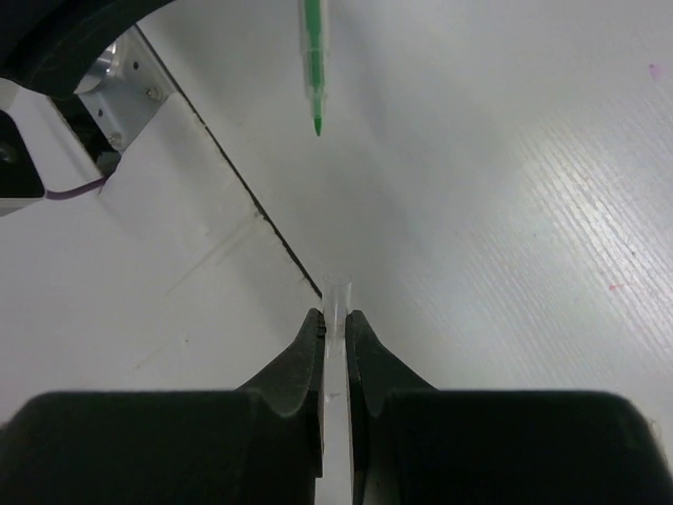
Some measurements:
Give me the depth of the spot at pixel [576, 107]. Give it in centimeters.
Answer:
Approximately 24.9 centimeters.
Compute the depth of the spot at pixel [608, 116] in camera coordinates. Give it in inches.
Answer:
Maybe 9.6 inches.
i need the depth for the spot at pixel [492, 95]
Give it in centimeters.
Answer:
I'd say 26.3 centimeters.
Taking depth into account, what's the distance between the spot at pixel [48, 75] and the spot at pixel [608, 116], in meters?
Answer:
It comes to 0.283 meters.
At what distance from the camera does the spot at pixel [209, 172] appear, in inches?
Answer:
Somewhere near 13.8 inches.
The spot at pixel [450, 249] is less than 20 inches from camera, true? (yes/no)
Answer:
yes
